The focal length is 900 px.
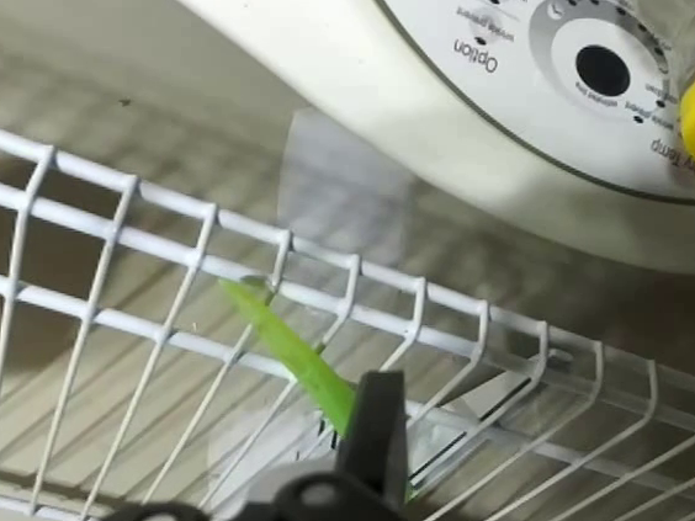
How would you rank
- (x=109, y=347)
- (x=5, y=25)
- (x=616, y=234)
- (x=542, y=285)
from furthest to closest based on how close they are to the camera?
(x=542, y=285) > (x=5, y=25) > (x=109, y=347) > (x=616, y=234)

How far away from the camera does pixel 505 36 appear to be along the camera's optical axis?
45.2 cm

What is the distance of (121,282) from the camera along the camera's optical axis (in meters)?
0.652

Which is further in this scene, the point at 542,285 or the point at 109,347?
the point at 542,285

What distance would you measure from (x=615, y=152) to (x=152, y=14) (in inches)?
17.51

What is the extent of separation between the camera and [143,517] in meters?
0.111

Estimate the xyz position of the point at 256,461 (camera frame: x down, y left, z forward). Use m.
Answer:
(0.133, 0.058, 0.610)

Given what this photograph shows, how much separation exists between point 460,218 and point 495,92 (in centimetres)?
34.6

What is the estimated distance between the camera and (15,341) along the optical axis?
0.603 m

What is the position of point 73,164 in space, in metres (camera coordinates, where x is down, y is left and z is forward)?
(-0.029, 0.083, 0.296)

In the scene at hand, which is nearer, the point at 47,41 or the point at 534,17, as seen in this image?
the point at 534,17

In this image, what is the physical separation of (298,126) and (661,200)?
1.219ft

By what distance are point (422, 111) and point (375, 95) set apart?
24 millimetres

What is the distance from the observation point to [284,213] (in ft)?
2.387

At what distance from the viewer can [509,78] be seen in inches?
17.78

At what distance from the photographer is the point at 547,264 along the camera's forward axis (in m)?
0.804

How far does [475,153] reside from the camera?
1.488ft
